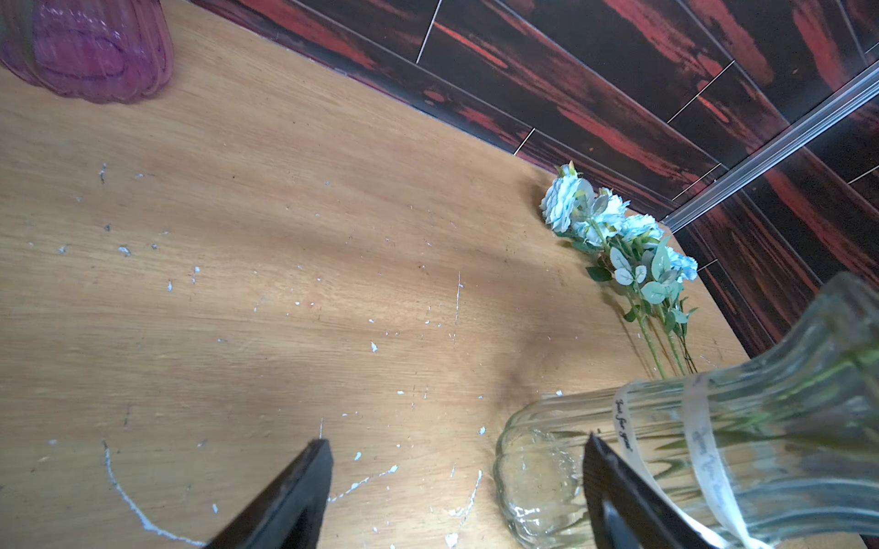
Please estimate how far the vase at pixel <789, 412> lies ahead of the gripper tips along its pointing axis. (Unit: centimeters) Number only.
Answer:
2.1
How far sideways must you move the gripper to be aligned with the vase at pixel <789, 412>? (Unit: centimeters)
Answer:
right: 13.0
